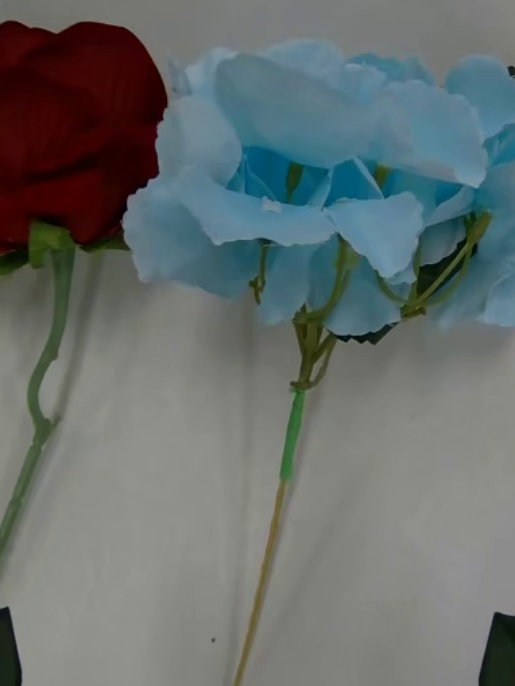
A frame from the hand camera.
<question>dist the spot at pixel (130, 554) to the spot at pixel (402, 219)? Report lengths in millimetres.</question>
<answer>202</answer>
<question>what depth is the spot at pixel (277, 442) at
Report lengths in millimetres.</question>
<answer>226</answer>
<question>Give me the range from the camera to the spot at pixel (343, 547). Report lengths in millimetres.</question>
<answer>232</answer>
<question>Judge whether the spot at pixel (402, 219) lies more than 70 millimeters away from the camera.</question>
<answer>yes</answer>
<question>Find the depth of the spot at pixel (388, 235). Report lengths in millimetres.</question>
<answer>111</answer>
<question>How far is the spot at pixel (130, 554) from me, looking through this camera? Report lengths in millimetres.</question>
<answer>242</answer>
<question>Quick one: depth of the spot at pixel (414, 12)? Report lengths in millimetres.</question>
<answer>191</answer>
